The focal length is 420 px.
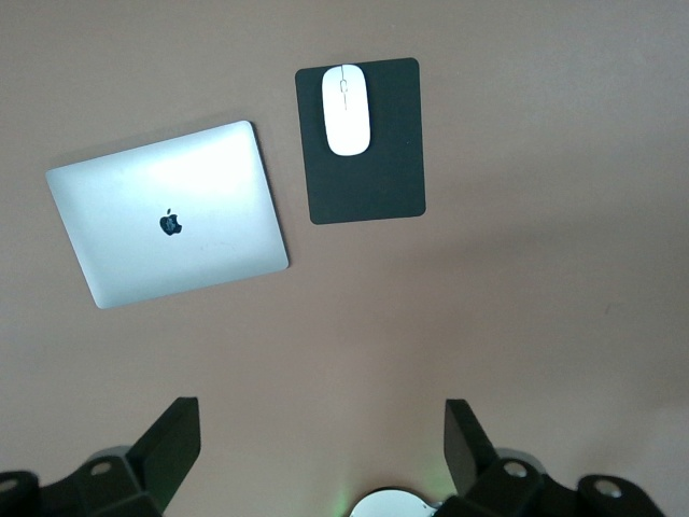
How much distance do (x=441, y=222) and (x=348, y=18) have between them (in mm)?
297

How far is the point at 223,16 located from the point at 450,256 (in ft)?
1.46

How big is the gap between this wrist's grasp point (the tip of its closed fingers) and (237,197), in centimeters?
47.3

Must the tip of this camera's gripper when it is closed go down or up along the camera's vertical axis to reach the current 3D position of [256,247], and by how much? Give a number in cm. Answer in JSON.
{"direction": "up", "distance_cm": 8.5}

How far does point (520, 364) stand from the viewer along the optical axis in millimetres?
648

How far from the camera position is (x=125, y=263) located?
61.8 centimetres

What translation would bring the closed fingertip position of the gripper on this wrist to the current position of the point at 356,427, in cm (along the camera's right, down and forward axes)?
(2.5, 20.6, 51.7)

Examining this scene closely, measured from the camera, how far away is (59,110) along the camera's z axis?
1.872ft

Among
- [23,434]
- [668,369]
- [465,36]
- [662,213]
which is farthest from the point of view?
[23,434]

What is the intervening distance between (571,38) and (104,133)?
638 mm

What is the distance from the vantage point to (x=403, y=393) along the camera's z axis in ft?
2.18

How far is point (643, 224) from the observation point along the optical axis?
0.59 metres

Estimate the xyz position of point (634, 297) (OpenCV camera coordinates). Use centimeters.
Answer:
(42.8, 5.2, 61.7)

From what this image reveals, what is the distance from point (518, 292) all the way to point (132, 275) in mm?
577

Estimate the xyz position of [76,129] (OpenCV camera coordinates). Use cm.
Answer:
(-37.8, -18.6, 57.6)

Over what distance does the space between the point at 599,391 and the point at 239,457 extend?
596mm

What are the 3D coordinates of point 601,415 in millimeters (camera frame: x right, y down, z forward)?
(409, 245, 667)

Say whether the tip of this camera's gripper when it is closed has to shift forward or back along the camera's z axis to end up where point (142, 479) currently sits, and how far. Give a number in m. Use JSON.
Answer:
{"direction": "back", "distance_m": 0.053}

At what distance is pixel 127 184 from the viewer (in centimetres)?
58.8

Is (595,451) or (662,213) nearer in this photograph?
(662,213)

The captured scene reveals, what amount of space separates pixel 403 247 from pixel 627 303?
0.35m

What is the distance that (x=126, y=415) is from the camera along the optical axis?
686 millimetres

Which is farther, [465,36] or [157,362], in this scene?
[157,362]

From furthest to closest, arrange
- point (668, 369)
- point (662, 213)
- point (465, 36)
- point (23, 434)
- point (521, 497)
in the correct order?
1. point (23, 434)
2. point (668, 369)
3. point (662, 213)
4. point (465, 36)
5. point (521, 497)

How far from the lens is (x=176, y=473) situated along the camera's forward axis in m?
0.13

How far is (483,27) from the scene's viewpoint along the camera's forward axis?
0.54 m

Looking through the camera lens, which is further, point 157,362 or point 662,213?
point 157,362
